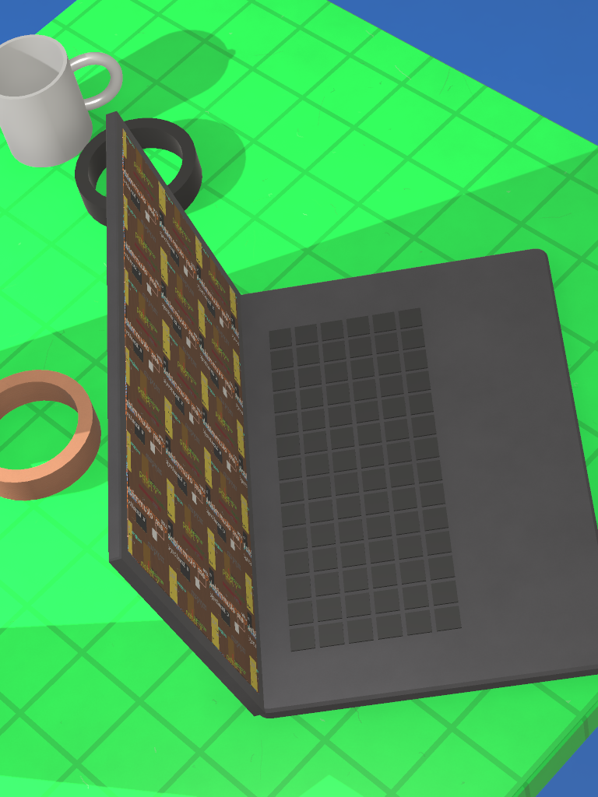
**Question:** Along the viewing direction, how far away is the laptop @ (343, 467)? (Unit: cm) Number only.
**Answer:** 132

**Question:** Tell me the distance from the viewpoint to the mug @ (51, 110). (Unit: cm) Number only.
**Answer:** 150

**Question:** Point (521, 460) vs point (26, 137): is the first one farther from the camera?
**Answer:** no

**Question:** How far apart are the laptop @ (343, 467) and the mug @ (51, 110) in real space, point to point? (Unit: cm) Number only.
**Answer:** 40

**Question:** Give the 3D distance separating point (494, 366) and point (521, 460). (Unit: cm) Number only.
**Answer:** 8

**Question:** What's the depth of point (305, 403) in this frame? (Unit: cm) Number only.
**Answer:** 135

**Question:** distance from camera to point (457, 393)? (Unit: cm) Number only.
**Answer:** 134

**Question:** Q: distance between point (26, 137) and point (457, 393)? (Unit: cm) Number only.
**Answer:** 43

